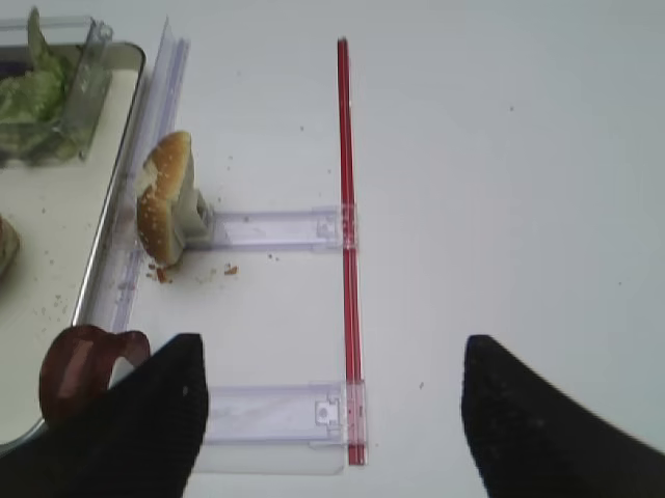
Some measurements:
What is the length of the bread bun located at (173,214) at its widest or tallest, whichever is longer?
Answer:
0.081 m.
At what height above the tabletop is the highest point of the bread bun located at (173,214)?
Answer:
0.085 m.
